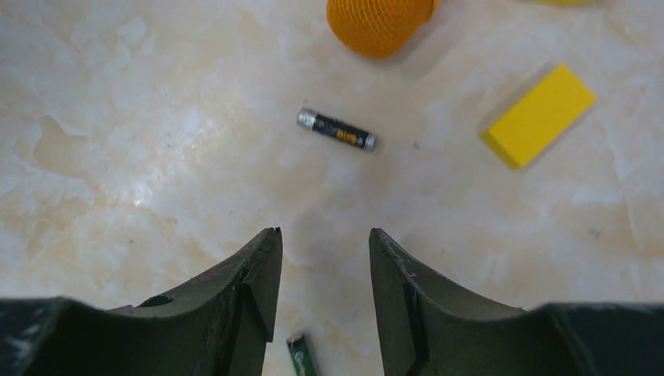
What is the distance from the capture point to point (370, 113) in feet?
0.595

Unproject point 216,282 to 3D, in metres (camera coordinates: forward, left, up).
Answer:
(0.087, 0.030, -0.024)

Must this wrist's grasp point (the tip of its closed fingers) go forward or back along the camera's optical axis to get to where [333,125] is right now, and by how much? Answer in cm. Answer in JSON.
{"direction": "forward", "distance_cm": 2.5}

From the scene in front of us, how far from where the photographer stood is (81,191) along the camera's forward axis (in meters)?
0.190

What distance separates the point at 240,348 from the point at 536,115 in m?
0.166

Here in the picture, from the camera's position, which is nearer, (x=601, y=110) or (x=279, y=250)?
(x=279, y=250)

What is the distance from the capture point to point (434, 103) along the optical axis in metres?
0.180

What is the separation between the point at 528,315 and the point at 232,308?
6.2cm

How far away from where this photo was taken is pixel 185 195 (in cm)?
18.6

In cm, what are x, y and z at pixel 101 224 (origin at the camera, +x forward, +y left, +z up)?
(18.8, 13.0, -1.9)

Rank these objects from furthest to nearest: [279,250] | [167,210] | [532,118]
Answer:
[167,210] → [532,118] → [279,250]

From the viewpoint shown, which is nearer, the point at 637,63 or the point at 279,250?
the point at 279,250

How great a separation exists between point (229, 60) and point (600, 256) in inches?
8.75

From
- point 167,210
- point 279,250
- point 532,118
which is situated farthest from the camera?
point 167,210

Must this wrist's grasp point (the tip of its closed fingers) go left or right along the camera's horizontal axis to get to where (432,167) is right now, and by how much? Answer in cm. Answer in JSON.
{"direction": "right", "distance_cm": 5.7}

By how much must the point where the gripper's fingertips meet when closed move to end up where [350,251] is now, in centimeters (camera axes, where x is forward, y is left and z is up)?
(3.0, -1.4, -1.2)

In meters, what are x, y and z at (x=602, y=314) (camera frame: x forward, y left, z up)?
(0.033, -0.027, -0.012)

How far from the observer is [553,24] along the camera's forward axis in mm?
178

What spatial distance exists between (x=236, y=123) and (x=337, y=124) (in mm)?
57

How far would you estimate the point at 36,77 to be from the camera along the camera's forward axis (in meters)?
0.194

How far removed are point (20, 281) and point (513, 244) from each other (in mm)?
272

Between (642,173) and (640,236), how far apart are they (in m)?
0.032

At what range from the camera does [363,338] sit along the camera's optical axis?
17.7cm

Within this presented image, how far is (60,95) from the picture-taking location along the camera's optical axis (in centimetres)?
19.3

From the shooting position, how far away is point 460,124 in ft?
0.585

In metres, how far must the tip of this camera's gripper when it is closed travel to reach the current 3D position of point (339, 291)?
0.045
